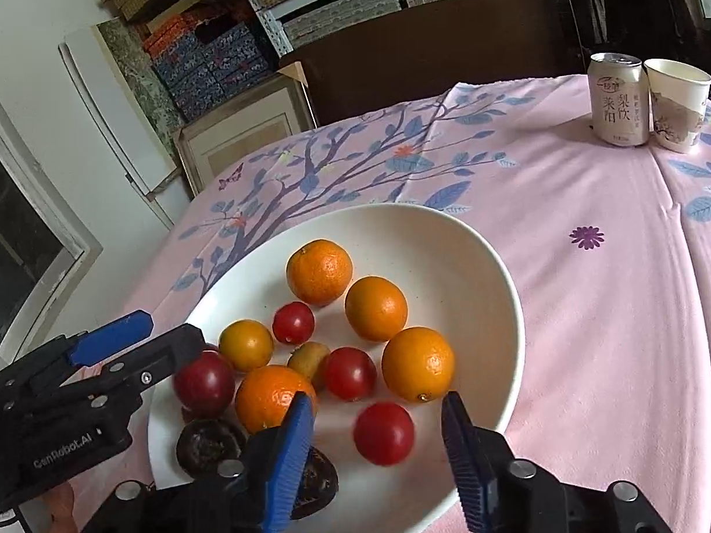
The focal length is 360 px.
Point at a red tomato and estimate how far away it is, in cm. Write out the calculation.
Pixel: (383, 433)
Opposite edges: (352, 434), (414, 434)
Apparent span = 414 - 352 = 62 px
Physical span ≈ 2.8 cm
Depth = focal length · physical span / apparent span = 360 · 2.8 / 62 = 16.3 cm
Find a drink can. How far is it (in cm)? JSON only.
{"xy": [615, 99], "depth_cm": 23.9}
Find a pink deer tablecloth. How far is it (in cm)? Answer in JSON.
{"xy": [667, 321], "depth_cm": 15.9}
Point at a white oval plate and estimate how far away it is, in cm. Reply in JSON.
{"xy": [468, 263], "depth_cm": 20.6}
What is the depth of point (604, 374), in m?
0.161
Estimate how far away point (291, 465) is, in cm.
8.8
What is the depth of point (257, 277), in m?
0.294
